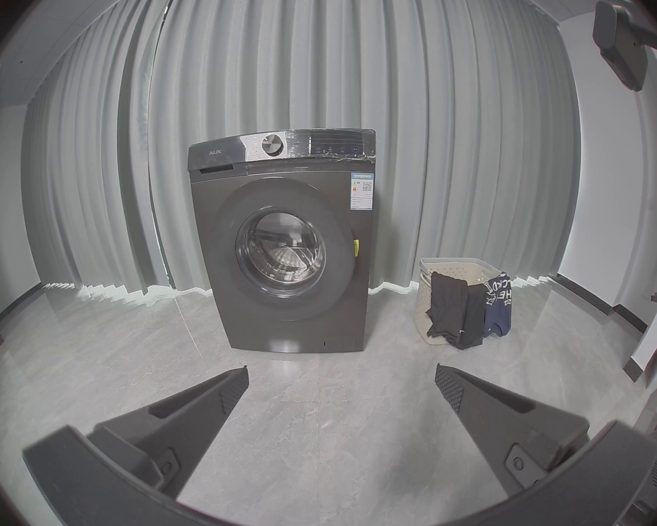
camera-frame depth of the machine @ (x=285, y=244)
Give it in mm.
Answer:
About 670 mm.
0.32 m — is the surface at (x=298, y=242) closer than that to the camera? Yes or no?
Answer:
No
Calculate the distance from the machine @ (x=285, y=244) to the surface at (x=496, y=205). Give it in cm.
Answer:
roughly 149.8 cm
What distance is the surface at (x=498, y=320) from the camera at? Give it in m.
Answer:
The camera is 0.701 m from the surface at (x=498, y=320).
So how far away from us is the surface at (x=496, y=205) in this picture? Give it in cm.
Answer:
115.2 cm or so.
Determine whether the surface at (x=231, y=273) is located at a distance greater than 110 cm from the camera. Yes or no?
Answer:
No
